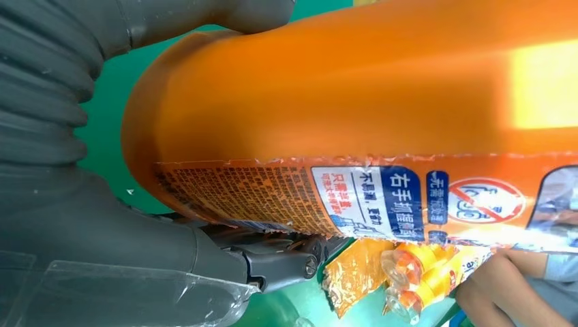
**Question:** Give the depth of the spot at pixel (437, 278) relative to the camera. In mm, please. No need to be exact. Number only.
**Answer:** 435

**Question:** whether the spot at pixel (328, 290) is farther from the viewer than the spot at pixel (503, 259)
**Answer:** No.

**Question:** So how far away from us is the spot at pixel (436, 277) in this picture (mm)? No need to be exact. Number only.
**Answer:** 433

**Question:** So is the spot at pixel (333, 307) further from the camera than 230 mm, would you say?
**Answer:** Yes.

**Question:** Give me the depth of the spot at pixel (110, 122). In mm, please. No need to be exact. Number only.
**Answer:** 202

